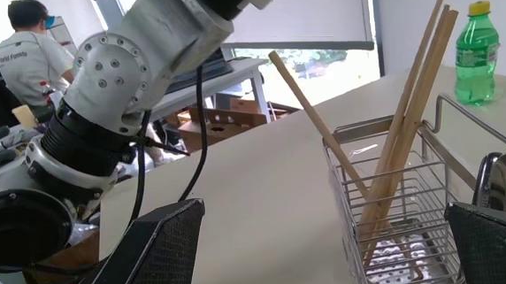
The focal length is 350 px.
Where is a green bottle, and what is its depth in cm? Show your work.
Location: (476, 51)
Edges: (476, 104), (478, 1)
Span in the image = √((478 − 476)² + (104 − 1)²) = 103 px
True span ≈ 16.5 cm
Depth = focal length × true span ÷ span in the image = 350 × 16.5 ÷ 103 = 56.1 cm
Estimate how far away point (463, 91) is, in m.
0.607
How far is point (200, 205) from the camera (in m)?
0.101
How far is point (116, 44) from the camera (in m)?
0.238
